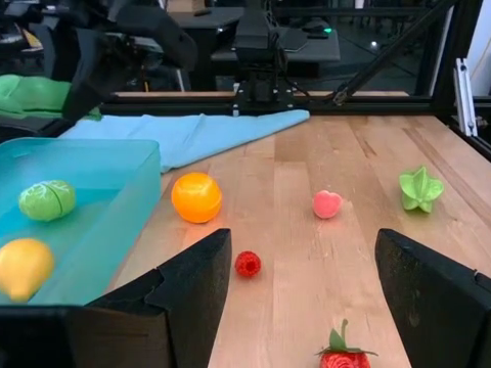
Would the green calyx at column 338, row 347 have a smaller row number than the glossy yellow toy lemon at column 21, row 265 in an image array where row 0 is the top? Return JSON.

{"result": "no"}

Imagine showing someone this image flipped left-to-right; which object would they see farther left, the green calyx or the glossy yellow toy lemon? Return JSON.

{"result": "the green calyx"}

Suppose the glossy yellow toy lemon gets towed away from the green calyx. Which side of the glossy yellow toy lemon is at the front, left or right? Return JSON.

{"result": "left"}

